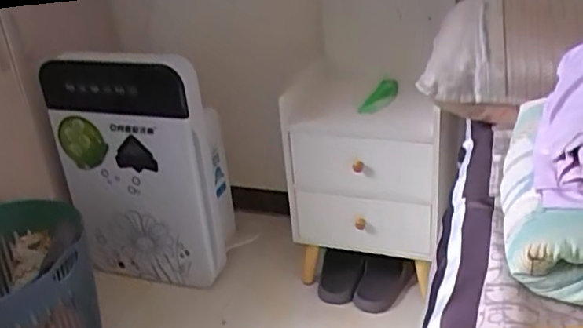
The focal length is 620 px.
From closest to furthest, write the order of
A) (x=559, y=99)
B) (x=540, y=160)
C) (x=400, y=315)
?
(x=540, y=160)
(x=559, y=99)
(x=400, y=315)

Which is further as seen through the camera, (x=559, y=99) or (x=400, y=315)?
(x=400, y=315)

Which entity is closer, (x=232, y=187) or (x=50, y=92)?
(x=50, y=92)

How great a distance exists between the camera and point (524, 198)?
2.199 feet

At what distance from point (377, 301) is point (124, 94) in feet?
2.291

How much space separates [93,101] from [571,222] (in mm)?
938

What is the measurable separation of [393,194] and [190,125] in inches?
16.79

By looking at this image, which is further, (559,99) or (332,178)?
(332,178)

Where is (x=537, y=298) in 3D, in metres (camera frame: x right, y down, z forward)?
(0.238, 0.131, 0.605)

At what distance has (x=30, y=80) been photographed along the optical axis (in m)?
1.295

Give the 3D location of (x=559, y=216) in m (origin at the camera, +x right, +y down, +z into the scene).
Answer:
(0.266, 0.052, 0.618)

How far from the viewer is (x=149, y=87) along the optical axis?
1196 millimetres

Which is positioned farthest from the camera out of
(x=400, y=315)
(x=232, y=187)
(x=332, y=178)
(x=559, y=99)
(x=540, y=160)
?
(x=232, y=187)

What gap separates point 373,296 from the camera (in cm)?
137.9

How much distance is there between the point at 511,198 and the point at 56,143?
0.997m

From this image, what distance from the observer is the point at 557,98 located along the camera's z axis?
0.832 meters

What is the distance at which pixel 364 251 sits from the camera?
1335mm

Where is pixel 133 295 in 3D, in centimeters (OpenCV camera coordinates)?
(-37.5, 31.3, 148.5)

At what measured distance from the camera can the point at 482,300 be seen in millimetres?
609

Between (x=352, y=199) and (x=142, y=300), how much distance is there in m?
0.582

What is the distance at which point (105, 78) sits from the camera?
48.47 inches

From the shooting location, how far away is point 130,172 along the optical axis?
1316mm

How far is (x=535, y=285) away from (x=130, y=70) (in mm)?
871
